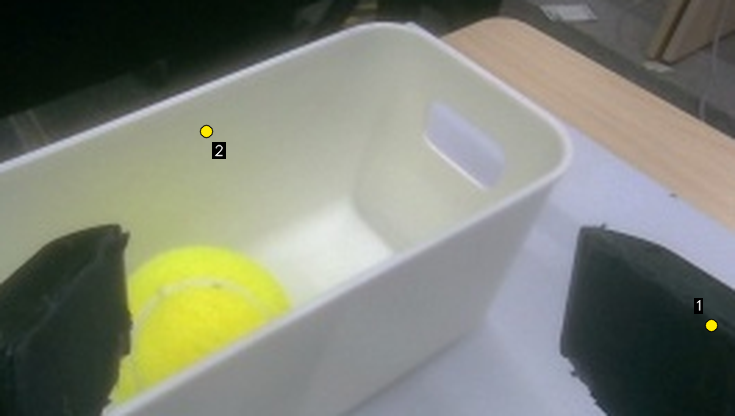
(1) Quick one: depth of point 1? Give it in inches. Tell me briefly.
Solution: Maybe 2.9 in.
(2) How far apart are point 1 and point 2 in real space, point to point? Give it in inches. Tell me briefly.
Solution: Around 6.8 in, point to point.
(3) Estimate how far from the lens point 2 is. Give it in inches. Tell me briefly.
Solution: About 8.3 in.
